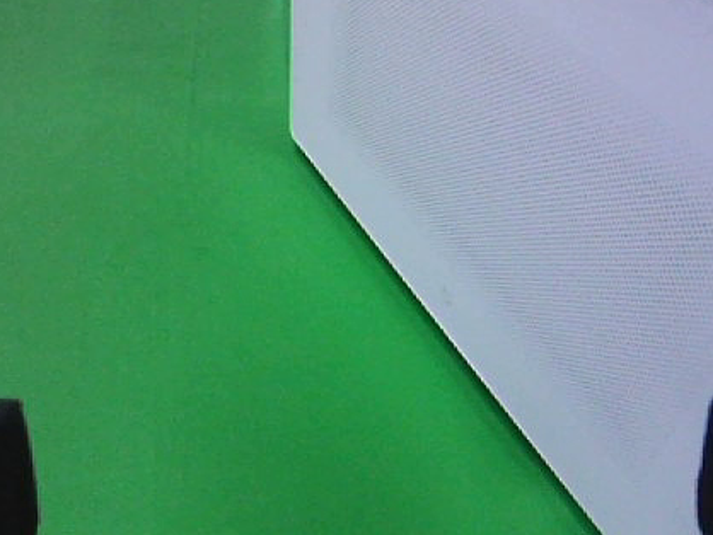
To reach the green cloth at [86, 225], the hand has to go left.
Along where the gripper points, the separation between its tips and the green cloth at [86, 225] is 37.1 cm.
